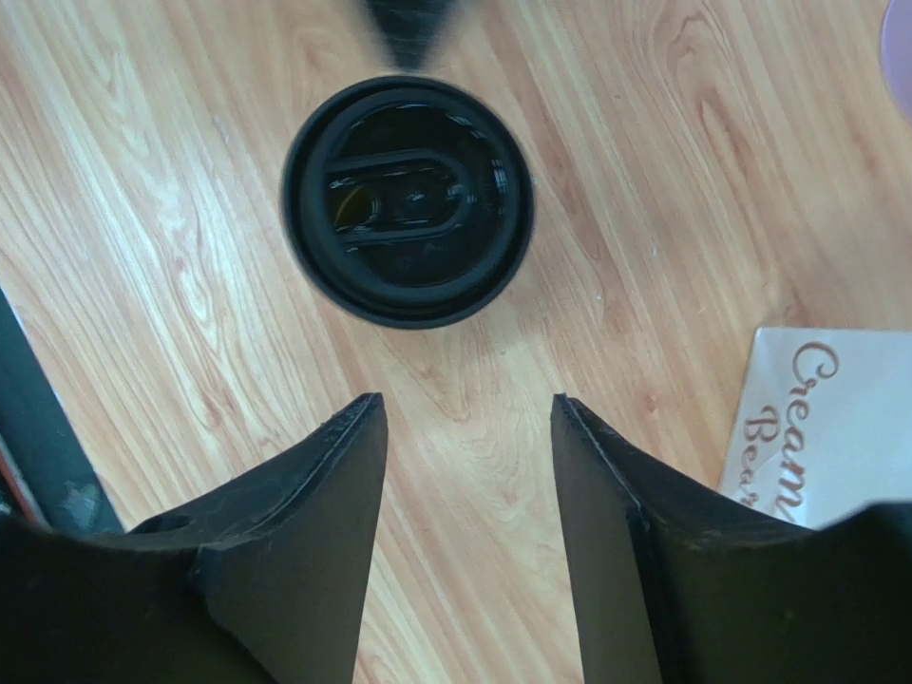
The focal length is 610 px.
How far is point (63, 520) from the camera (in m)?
0.294
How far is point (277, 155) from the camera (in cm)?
29.4
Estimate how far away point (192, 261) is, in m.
0.288
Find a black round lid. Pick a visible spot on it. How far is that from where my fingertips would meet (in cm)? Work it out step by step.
Where the fingertips would meet: at (469, 410), depth ≈ 14.9 cm
Black round lid: at (409, 205), depth ≈ 20.2 cm
Ahead = object depth - fingertip depth = 20.2 - 14.9 = 5.3 cm
Right of the fingertips ≈ -2.0 cm
Down from the fingertips ≈ -6.1 cm
Straight-line distance = √(ahead² + right² + down²) = √(5.3² + (-2.0)² + (-6.1)²) = 8.3 cm
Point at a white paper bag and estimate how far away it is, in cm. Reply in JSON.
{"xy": [891, 416], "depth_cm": 24.0}
